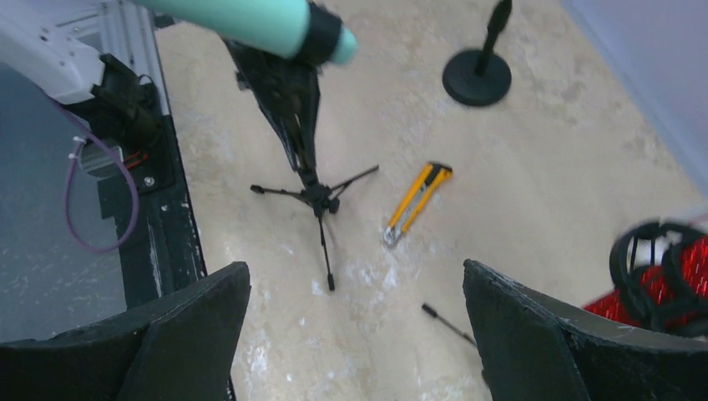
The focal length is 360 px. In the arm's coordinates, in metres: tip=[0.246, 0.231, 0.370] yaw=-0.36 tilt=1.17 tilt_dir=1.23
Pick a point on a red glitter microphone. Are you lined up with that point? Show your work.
Red glitter microphone: pixel (657, 300)
Spot straight below the gripper: (365, 318)
Offset right in the picture ≈ 0.174 m
Offset up in the picture ≈ -0.006 m, after correcting for the viewing angle (in raw pixels, the point is above the landing spot)
Picture right, in the arm's axes = (cos(yaw), sin(yaw)) = (cos(-0.36), sin(-0.36)) = (0.936, -0.352)
Picture up, in the arm's axes = (-sin(yaw), cos(yaw)) = (0.352, 0.936)
Move = offset right × picture right + offset up × picture up = 0.174 × (0.936, -0.352) + (-0.006) × (0.352, 0.936) = (0.161, -0.067) m
New position = tip + move = (0.246, 0.231) + (0.161, -0.067) = (0.407, 0.164) m
Distance to move = √(0.161² + (-0.067)²) = 0.174 m
Lined up (within 0.02 m)? 0.174 ≥ 0.02, so no
